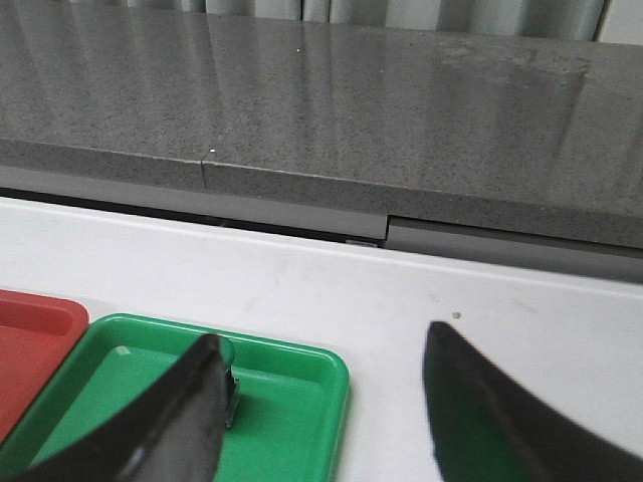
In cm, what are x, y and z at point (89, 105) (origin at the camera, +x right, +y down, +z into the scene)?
(-32.2, -17.4, 70.4)

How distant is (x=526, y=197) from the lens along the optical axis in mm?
532

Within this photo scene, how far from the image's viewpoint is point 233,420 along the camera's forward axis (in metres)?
0.427

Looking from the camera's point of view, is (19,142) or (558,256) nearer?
(558,256)

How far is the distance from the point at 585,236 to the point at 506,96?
0.986 feet

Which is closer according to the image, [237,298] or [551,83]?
[237,298]

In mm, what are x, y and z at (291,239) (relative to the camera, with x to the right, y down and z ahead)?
(-34, 13, 627)

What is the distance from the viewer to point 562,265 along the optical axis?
1.921 feet

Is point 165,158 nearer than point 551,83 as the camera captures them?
Yes

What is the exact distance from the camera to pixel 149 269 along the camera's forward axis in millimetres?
580

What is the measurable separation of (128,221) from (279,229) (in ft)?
0.655

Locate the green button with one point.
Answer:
(230, 387)

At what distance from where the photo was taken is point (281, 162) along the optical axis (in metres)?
0.586

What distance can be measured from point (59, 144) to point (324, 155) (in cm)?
32.6

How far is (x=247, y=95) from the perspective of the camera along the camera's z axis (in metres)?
0.744

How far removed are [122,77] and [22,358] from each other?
0.484 meters

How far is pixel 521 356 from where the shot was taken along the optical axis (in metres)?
0.486

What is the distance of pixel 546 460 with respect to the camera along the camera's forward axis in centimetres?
6.3
